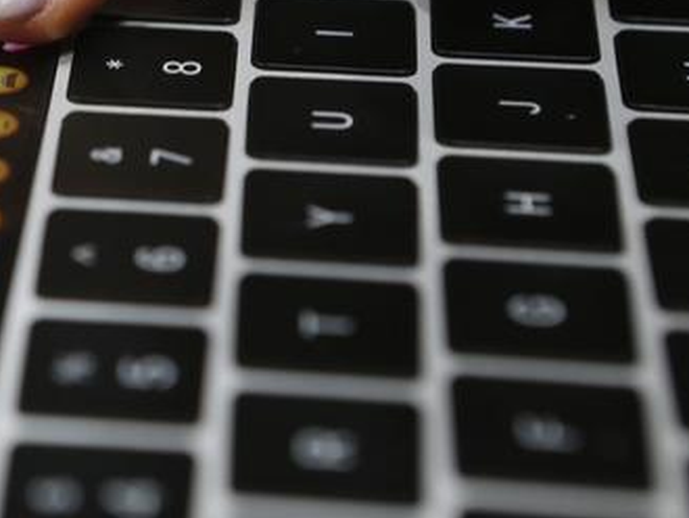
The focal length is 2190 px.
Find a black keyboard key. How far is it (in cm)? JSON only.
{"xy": [550, 433], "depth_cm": 18.0}
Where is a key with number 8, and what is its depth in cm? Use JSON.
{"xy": [153, 67], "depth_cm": 21.2}
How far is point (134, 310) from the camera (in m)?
0.190
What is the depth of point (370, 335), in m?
0.187
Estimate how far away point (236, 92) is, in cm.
21.0
